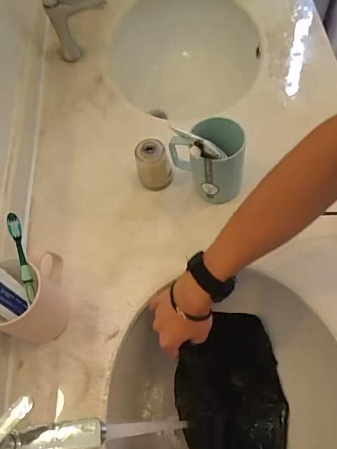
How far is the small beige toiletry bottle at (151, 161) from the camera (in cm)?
59.2
